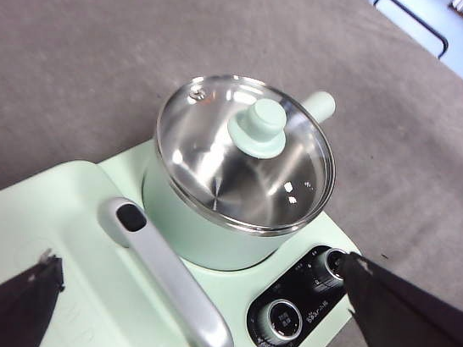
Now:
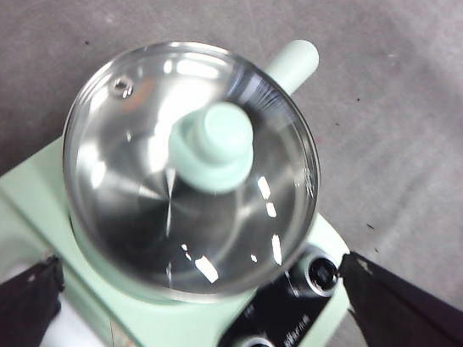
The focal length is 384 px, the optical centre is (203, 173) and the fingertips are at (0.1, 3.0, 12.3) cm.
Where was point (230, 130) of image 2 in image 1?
[271, 113]
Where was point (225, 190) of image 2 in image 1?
[265, 157]
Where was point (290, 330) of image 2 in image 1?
[312, 310]
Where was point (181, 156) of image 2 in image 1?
[237, 132]
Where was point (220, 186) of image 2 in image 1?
[262, 153]
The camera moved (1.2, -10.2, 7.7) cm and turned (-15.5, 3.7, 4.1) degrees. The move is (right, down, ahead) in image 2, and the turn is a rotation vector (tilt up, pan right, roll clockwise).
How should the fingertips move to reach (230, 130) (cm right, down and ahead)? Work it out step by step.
In image 1: (271, 113)
Lens distortion: small
Corrected for the turn = (271, 113) rotated by (15.5, -3.7, -4.1) degrees = (242, -4)
Disparity in y = -4 - 130 = -134 px
Pixels from centre = -4 - 173 = -177 px
Depth = (focal length · move down - pixels from centre · move ahead) / disparity = (384 · (-10.2) - (-177) · 7.7) / (-134) = (-3916.8 - (-1362.9)) / (-134) = -2553.9 / (-134) = 19.1 cm
Right of the camera = (x - centre x) · depth / focal length = (230 - 203) · 19.1 / 384 = 1.3 cm
Down from the camera = (y - centre y) · depth / focal length = (130 - 173) · 19.1 / 384 = -2.1 cm
From the fingertips = (right, down, depth) - fingertips = (1.3, -2.1, 19.1) - (0.1, 3.0, 12.3) = (1.2, -5.1, 6.8) cm
Between the fingers? no
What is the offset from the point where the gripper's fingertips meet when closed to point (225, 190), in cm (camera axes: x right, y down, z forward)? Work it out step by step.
In image 1: (265, 157)
Lens distortion: small
Corrected for the turn = (265, 157) rotated by (15.5, -3.7, -4.1) degrees = (237, 46)
Disparity in y = 46 - 190 = -144 px
Pixels from centre = 46 - 173 = -127 px
Depth = (focal length · move down - pixels from centre · move ahead) / disparity = (384 · (-10.2) - (-127) · 7.7) / (-144) = (-3916.8 - (-977.9)) / (-144) = -2938.9 / (-144) = 20.4 cm
Right of the camera = (x - centre x) · depth / focal length = (225 - 203) · 20.4 / 384 = 1.2 cm
Down from the camera = (y - centre y) · depth / focal length = (190 - 173) · 20.4 / 384 = 0.9 cm
From the fingertips = (right, down, depth) - fingertips = (1.2, 0.9, 20.4) - (0.1, 3.0, 12.3) = (1.1, -2.1, 8.1) cm
Between the fingers? no
